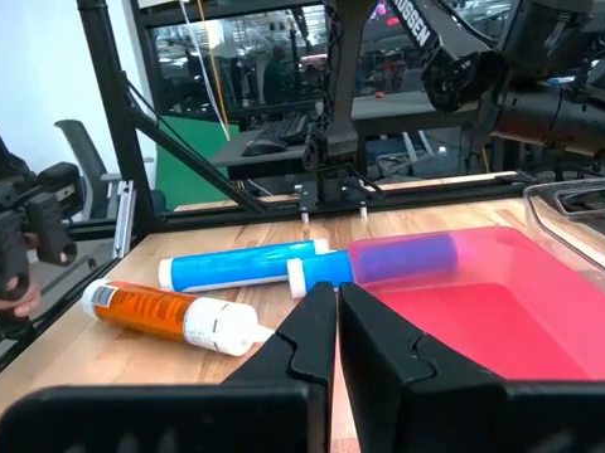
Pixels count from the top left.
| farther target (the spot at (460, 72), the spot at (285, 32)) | the spot at (285, 32) |
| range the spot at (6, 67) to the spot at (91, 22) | 107 inches |
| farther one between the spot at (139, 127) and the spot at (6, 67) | the spot at (6, 67) |
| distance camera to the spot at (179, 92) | 157 inches |
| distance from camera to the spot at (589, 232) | 22 inches |
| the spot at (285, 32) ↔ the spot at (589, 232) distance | 140 inches |
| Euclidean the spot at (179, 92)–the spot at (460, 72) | 158 inches |
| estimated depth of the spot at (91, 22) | 25 inches |
